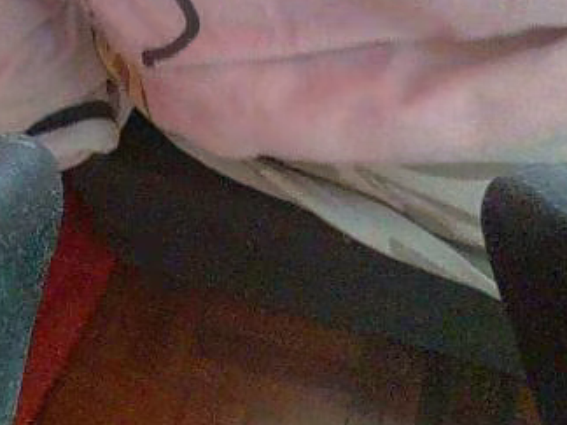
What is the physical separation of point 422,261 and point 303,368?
0.239 meters

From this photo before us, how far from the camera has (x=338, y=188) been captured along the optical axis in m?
0.321

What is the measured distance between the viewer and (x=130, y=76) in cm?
25.9

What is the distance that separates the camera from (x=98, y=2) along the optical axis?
22.1 cm

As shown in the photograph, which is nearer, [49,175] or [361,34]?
[49,175]

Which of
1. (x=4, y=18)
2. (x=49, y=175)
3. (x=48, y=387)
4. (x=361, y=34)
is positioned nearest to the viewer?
(x=49, y=175)

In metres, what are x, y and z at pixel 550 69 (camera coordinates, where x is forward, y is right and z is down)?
(0.189, 0.070, -0.038)

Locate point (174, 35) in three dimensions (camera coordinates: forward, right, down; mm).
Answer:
(216, -35, -56)

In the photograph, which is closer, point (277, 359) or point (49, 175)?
point (49, 175)

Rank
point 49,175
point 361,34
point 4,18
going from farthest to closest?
point 4,18 > point 361,34 > point 49,175

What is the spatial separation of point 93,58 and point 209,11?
113 millimetres

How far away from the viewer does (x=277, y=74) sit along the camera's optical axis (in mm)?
212

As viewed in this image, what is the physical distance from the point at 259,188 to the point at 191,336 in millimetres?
251

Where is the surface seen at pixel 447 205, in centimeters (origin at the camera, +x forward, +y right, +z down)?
(29.7, 6.6, -0.3)

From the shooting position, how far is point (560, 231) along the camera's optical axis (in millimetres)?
84

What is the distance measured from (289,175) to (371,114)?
11.9cm

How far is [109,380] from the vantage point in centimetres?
54.1

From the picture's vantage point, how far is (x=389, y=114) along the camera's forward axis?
0.207m

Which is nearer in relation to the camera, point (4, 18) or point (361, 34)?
point (361, 34)

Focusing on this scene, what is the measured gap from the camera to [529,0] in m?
0.172

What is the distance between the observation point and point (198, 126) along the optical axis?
0.239m

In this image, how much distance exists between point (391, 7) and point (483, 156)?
5.6 cm

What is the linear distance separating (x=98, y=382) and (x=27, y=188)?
19.16 inches
